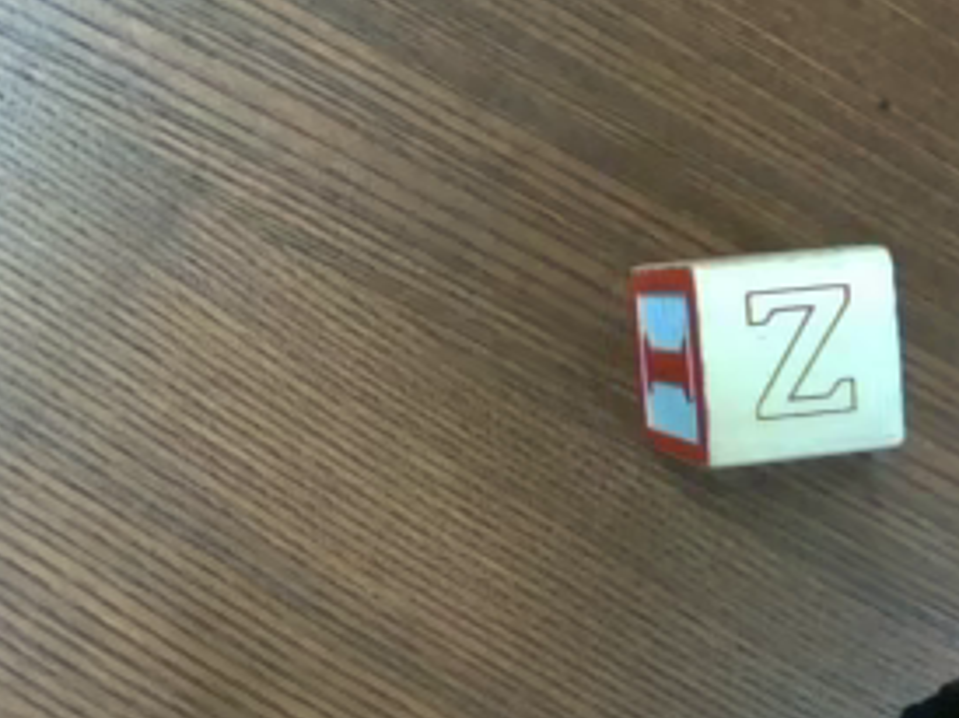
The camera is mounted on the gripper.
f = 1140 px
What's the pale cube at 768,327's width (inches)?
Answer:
I'd put it at 1.5 in.
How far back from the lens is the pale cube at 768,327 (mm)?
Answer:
The pale cube at 768,327 sits about 163 mm away.
